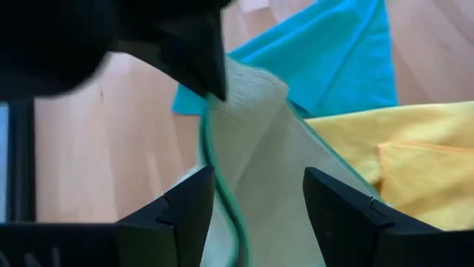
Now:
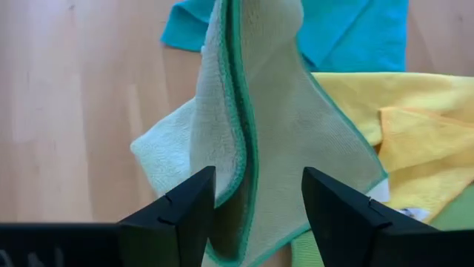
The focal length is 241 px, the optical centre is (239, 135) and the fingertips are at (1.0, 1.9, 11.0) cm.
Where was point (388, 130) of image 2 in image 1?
[386, 165]
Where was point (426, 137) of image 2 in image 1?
[428, 168]
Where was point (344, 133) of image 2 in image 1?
[340, 173]
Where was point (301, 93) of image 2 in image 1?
[297, 140]
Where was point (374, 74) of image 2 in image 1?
[365, 112]
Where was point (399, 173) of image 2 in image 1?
[408, 208]
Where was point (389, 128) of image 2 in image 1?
[387, 164]
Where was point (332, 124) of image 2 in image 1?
[329, 166]
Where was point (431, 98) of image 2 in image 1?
[426, 128]
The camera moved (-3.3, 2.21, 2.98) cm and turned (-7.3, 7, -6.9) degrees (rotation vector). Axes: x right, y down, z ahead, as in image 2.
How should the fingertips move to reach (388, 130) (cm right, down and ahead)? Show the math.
Same point in image 1: (386, 165)
Lens distortion: small
With the camera's turn undone = (386, 165) rotated by (7.3, -7, 6.9) degrees = (344, 148)
Shift in x = 344 - 388 = -44 px
Pixels from centre = 344 - 239 = 105 px
Depth = (focal length · move right - pixels from centre · move ahead) / shift = (241 · (-3.3) - 105 · 2.98) / (-44) = (-795.3 - 312.9) / (-44) = -1108.2 / (-44) = 25.2 cm
Right of the camera ≈ 15.8 cm
Down from the camera ≈ -0.6 cm
From the fingertips = (right, down, depth) - fingertips = (15.8, -0.6, 25.2) - (1.0, 1.9, 11.0) = (14.8, -2.5, 14.2) cm
If I closed now, would that point be between the fingertips? no
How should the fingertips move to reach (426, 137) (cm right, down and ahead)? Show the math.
Same point in image 1: (428, 168)
Lens distortion: small
With the camera's turn undone = (428, 168) rotated by (7.3, -7, 6.9) degrees = (379, 154)
Shift in x = 379 - 426 = -47 px
Pixels from centre = 379 - 239 = 140 px
Depth = (focal length · move right - pixels from centre · move ahead) / shift = (241 · (-3.3) - 140 · 2.98) / (-47) = (-795.3 - 417.2) / (-47) = -1212.5 / (-47) = 25.8 cm
Right of the camera ≈ 20.5 cm
Down from the camera ≈ 0.2 cm
From the fingertips = (right, down, depth) - fingertips = (20.5, 0.2, 25.8) - (1.0, 1.9, 11.0) = (19.5, -1.7, 14.8) cm
If I closed now, would that point be between the fingertips? no
